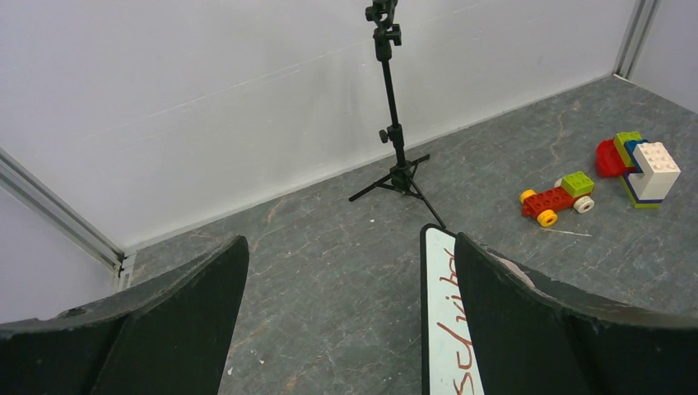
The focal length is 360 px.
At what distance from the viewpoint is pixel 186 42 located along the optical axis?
1.748 ft

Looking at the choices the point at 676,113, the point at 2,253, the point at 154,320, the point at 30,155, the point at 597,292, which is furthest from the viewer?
the point at 676,113

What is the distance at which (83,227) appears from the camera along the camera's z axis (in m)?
0.667

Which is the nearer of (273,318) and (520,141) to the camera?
(273,318)

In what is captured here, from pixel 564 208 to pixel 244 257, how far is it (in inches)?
22.03

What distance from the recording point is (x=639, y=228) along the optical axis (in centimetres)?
52.2

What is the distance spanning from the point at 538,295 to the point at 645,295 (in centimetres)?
51.2

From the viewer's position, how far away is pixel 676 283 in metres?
0.459

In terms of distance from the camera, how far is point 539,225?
561 millimetres

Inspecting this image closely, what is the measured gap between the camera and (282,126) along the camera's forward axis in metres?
0.666

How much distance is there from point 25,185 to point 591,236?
0.894 meters

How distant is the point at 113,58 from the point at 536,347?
25.13 inches

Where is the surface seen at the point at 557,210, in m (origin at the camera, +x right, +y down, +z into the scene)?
(0.321, 0.018, 0.559)

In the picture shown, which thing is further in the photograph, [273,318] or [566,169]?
[566,169]

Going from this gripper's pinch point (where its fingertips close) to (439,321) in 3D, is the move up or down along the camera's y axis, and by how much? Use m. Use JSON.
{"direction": "down", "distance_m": 0.098}

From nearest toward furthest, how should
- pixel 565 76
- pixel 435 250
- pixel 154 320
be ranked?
pixel 154 320
pixel 435 250
pixel 565 76

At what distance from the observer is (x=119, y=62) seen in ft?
1.717

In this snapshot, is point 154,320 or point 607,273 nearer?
point 154,320

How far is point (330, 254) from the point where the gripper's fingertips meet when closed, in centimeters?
46.6

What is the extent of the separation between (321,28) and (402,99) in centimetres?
21.2

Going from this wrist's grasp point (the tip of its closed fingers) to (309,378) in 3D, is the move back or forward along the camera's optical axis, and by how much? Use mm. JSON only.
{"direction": "forward", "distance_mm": 324}

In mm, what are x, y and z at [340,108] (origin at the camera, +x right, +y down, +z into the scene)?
(-27, -172, 677)

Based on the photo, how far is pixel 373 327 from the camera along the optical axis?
19.84 inches

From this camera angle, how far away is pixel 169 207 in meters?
0.708

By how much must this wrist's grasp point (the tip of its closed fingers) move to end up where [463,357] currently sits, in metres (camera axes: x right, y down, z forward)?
(0.102, 0.129, 0.179)

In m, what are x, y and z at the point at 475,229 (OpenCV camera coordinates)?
(0.197, 0.050, 0.580)

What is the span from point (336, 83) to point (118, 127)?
373 millimetres
